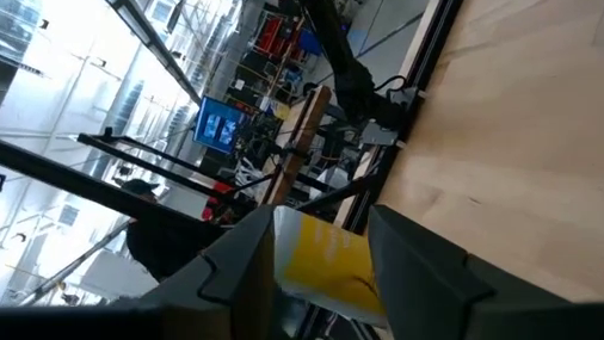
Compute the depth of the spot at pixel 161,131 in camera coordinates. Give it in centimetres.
513.8 cm.

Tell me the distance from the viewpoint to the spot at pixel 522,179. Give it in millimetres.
That's 435 mm.

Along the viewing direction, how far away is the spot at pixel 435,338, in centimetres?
That's 7.2 cm.

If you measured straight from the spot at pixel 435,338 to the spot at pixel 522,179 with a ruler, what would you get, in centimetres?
roughly 42.4 cm

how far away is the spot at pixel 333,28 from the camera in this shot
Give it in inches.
Roughly 26.1 in.

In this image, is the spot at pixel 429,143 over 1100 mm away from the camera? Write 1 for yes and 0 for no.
0

